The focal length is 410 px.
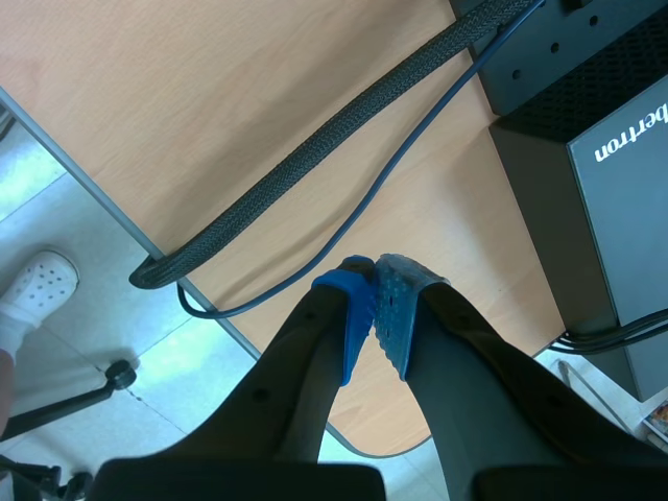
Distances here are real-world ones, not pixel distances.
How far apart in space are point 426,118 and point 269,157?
0.10 m

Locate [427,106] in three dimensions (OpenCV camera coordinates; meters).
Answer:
(0.059, -0.099, 0.268)

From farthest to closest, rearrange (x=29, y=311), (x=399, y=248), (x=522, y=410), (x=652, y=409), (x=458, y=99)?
(x=652, y=409)
(x=29, y=311)
(x=399, y=248)
(x=458, y=99)
(x=522, y=410)

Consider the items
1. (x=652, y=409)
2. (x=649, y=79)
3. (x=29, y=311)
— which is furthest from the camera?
(x=652, y=409)

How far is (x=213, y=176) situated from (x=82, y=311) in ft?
2.93

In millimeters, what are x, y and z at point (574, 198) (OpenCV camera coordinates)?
(139, -35, 240)

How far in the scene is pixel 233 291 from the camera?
0.946ft

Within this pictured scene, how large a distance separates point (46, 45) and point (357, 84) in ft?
0.55

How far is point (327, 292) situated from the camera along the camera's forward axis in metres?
0.10

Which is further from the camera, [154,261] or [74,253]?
[74,253]

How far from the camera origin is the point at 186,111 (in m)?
0.24

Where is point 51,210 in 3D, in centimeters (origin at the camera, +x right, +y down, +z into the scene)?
(-60.1, -10.1, 85.4)

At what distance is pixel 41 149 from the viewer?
2.645 feet

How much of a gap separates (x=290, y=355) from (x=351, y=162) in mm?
209

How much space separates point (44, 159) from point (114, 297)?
333 mm

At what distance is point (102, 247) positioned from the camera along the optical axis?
0.91 meters

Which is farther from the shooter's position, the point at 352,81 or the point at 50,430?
the point at 50,430

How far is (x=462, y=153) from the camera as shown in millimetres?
288

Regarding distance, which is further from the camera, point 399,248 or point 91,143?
point 399,248

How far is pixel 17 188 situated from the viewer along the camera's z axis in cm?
82.3

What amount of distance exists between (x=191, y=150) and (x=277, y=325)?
5.41 inches

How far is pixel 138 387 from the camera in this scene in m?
1.07

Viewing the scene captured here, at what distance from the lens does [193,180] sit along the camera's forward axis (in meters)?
0.25
